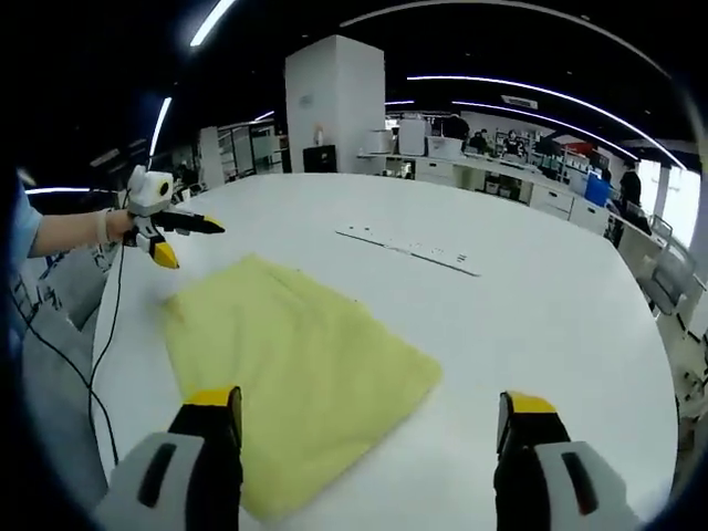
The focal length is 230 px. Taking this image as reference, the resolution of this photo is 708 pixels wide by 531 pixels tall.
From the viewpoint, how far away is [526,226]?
514 millimetres

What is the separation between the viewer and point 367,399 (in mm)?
170

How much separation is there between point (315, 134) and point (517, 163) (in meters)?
4.294

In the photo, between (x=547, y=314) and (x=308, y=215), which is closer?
(x=547, y=314)

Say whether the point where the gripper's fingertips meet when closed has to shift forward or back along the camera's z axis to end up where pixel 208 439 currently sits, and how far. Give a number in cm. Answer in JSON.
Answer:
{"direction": "back", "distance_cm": 7.3}

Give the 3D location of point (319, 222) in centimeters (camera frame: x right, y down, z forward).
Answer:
(-10.9, -14.1, 51.9)

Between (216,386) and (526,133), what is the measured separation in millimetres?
6795

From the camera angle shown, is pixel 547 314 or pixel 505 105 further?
pixel 505 105

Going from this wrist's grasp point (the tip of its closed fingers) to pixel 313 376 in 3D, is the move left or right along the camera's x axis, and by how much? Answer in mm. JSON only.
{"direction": "left", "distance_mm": 58}

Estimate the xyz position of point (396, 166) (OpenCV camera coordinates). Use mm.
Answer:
(394, -1548, 2781)

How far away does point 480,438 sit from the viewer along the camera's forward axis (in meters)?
0.140

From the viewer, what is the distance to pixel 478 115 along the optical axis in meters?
4.376

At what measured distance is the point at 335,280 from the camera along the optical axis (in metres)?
0.326

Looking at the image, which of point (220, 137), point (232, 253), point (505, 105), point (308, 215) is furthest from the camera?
point (220, 137)

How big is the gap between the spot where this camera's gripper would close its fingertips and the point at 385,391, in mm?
58

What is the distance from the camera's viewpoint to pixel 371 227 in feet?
1.587

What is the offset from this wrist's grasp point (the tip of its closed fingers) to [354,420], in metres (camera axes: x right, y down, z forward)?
(-0.020, 0.047, 0.026)

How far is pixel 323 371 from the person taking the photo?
19.6cm

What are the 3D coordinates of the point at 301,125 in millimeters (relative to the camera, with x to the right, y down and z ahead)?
(-860, -2093, 2476)

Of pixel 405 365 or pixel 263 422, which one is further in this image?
pixel 405 365

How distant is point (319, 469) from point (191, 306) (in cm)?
28.9

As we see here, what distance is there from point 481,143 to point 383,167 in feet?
10.544

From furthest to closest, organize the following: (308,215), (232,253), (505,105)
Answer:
(505,105), (308,215), (232,253)

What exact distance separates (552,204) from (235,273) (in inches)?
87.73

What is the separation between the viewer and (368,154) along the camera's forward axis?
7.677ft

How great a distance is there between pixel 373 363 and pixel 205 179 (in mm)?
6585

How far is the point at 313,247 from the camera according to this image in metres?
0.415
